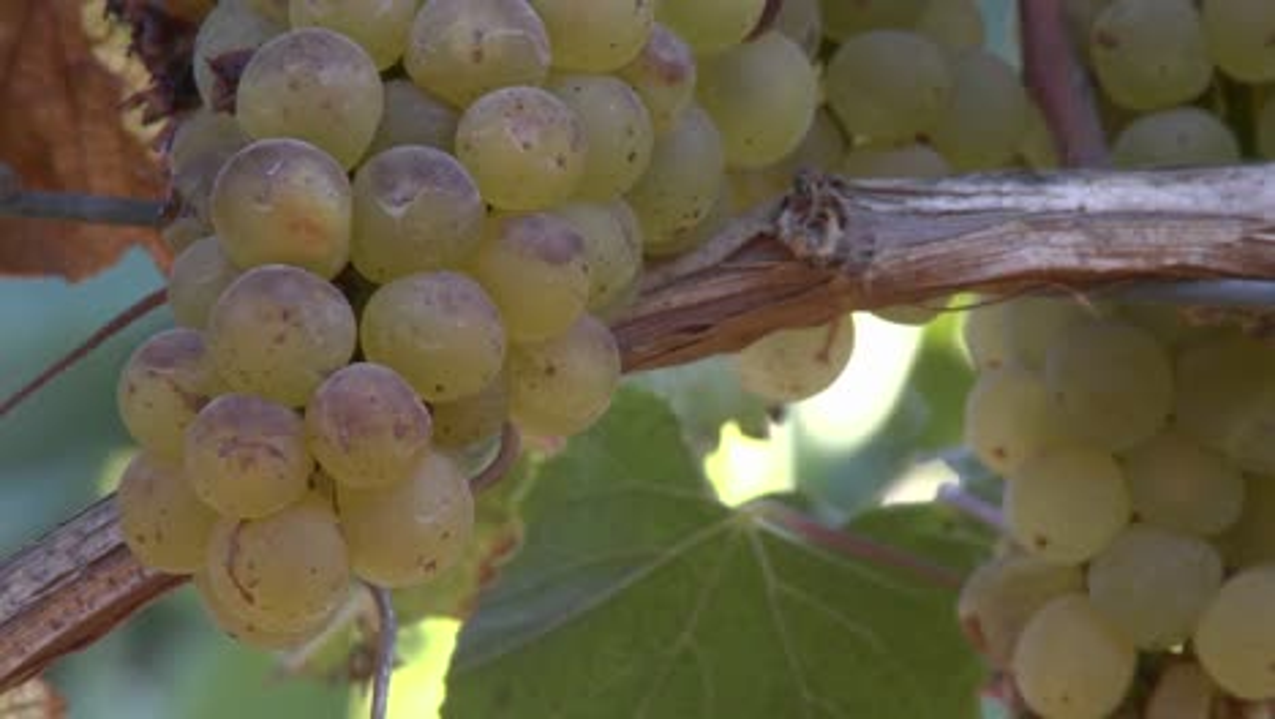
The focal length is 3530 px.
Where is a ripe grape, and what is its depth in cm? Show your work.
Pixel: (279, 333)
Edges: (208, 344), (352, 320)
Size in the image = √((352 - 208)² + (344 - 320)²) = 146 px
Real size ≈ 1.4 cm
Depth = focal length · real size / size in the image = 3530 · 1.4 / 146 = 33.8 cm
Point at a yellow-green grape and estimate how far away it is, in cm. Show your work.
Pixel: (311, 93)
Edges: (243, 72), (380, 113)
Size in the image = √((380 - 243)² + (113 - 72)²) = 143 px
Real size ≈ 1.4 cm
Depth = focal length · real size / size in the image = 3530 · 1.4 / 143 = 34.6 cm
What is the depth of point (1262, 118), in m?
0.463
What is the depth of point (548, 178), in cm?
36.1
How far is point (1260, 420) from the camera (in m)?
0.447
